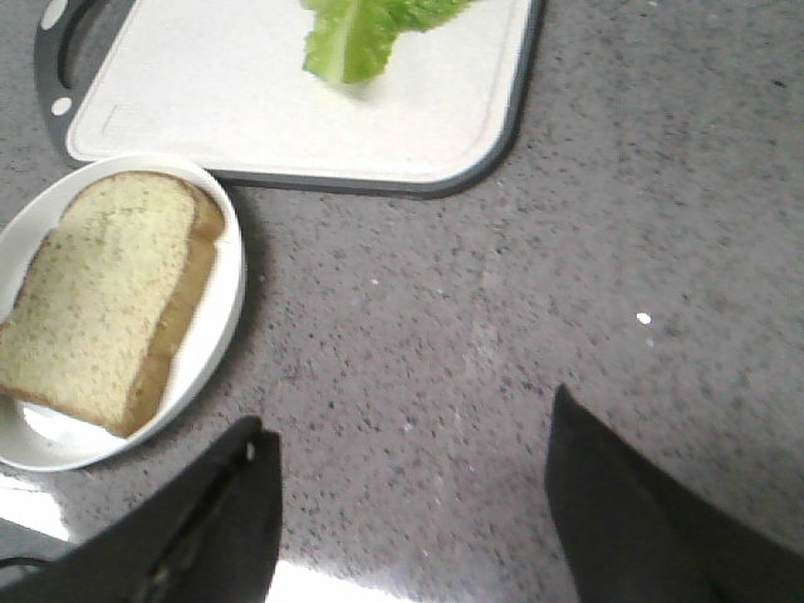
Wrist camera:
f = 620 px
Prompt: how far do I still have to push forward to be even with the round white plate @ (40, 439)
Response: It's 17.9 cm.

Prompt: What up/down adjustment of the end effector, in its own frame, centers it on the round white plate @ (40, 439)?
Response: Move the gripper 11.9 cm down.

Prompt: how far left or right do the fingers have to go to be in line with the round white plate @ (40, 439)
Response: Close to 19.2 cm left.

